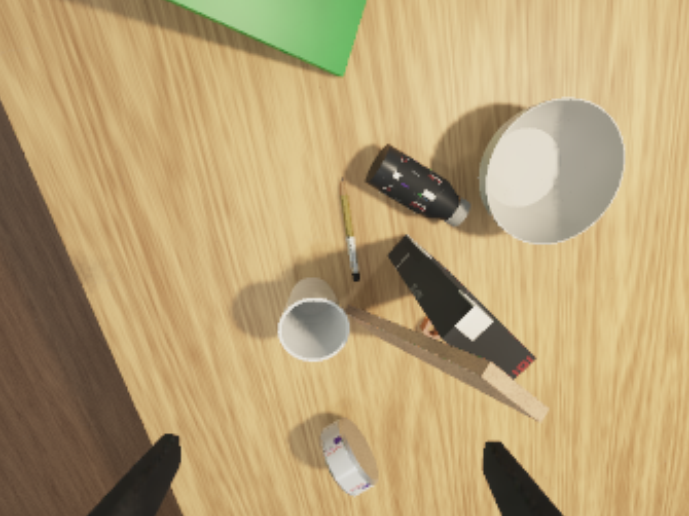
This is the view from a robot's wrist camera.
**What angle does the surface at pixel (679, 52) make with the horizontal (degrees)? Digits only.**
0

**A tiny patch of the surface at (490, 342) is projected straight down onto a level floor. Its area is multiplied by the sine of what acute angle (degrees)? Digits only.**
90

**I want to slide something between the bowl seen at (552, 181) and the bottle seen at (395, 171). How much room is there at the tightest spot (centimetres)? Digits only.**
1.2

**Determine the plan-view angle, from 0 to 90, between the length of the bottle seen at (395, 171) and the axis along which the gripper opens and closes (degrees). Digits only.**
28

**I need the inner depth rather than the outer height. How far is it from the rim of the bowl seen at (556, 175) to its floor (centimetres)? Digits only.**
6.2

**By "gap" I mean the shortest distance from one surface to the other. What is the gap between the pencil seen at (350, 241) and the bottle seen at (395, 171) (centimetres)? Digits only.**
2.3

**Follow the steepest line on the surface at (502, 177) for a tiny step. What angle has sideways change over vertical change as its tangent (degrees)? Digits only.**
90

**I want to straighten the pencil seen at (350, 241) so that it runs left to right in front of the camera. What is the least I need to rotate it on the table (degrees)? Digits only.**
82

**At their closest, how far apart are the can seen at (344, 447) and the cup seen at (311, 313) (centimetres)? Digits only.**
12.3

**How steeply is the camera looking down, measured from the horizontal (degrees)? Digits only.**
71

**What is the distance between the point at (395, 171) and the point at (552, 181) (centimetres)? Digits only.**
18.9

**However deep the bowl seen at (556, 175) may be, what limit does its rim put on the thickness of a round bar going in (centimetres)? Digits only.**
13.3

